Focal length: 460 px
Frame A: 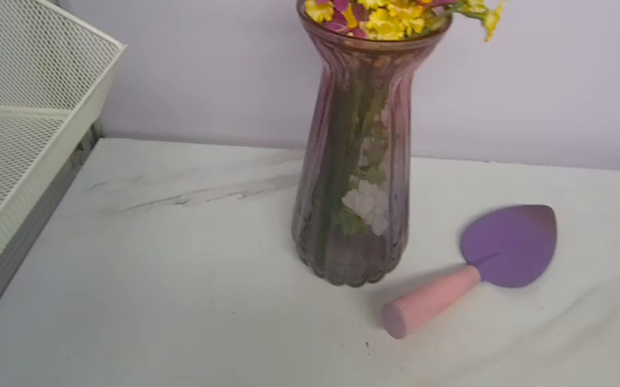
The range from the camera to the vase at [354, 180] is 34.8cm.
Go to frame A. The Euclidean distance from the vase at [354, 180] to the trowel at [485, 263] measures 15.7cm.
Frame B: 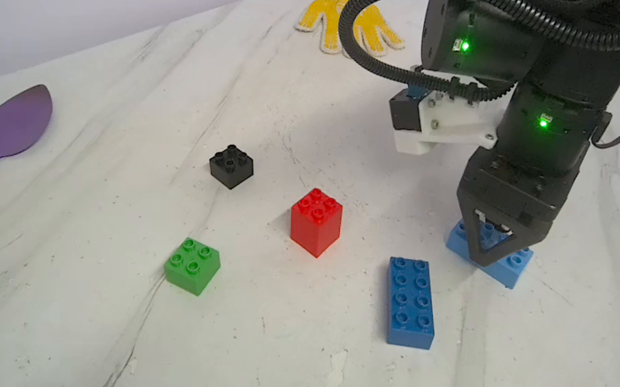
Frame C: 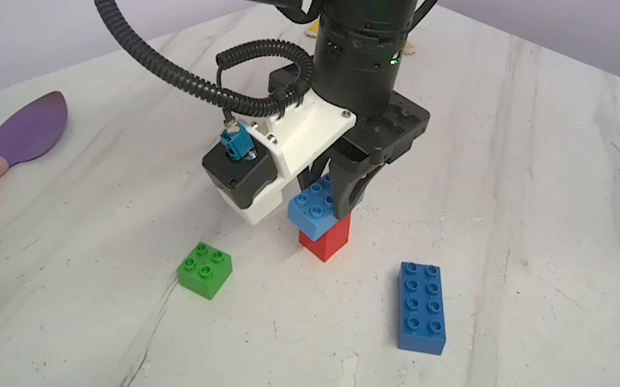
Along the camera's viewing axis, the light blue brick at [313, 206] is 37.2cm out.
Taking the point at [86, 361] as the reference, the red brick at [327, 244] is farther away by 5.6cm.
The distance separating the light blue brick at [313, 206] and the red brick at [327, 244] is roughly 4.6cm.
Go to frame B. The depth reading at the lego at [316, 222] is 39.1cm.
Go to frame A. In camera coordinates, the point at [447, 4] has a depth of 26.3cm.
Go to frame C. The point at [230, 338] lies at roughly 36.2cm from the camera.
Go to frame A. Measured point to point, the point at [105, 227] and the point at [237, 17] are 23.1cm apart.
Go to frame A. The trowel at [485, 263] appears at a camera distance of 41.7cm.
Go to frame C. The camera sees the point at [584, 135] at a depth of 56.7cm.
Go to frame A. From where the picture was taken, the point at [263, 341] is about 36.8cm away.
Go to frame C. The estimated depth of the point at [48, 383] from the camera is 33.5cm.
